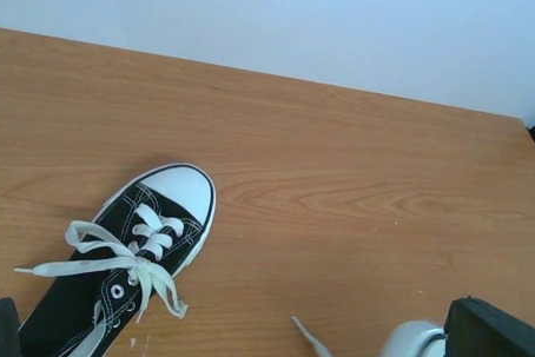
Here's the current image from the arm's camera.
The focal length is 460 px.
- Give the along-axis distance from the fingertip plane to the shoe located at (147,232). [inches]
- 9.9in
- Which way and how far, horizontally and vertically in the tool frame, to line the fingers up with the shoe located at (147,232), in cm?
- Left by 7.0cm, then down by 14.4cm
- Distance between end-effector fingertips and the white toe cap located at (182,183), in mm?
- 337mm
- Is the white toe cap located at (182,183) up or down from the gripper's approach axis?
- Down
